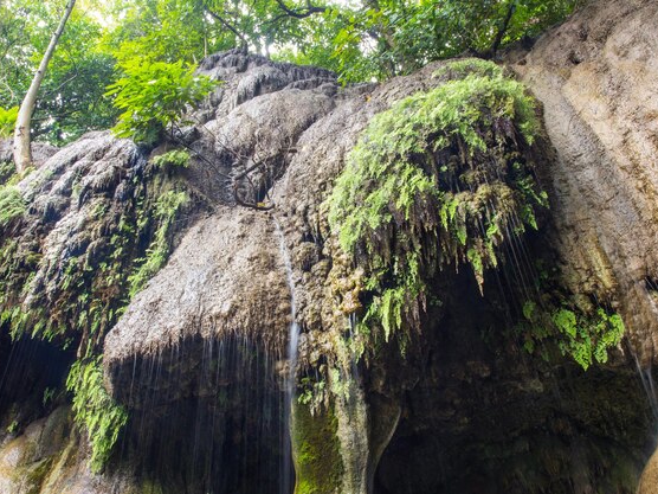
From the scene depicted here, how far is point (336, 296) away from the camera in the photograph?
451cm

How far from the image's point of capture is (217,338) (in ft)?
14.4

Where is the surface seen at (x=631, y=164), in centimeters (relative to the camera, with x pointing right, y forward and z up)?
(318, 411, 87)

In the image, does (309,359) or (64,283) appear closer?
(309,359)

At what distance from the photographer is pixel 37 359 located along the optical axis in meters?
6.45

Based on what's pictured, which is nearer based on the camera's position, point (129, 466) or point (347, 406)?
point (347, 406)

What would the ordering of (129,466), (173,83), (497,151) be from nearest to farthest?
(497,151) → (129,466) → (173,83)

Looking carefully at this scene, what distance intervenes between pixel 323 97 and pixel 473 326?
5649 mm

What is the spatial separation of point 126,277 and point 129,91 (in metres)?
2.92

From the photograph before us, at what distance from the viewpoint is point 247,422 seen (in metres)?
5.43

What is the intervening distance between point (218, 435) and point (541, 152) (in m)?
5.65

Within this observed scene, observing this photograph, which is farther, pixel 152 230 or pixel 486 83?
pixel 152 230

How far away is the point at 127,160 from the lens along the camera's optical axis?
6904mm

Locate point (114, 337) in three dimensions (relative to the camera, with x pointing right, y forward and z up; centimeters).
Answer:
(-269, 480, -112)

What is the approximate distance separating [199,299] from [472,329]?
3397mm

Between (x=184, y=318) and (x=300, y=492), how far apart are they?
2.31m

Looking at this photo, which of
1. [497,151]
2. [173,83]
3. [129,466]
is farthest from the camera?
[173,83]

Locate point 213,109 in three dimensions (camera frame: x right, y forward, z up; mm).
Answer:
(-2873, 9573, 3416)

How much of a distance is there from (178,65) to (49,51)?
6.18 m

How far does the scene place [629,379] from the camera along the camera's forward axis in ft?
13.3

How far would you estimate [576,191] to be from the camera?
442 centimetres

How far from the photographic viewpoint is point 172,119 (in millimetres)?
6587

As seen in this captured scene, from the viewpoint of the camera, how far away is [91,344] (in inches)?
219
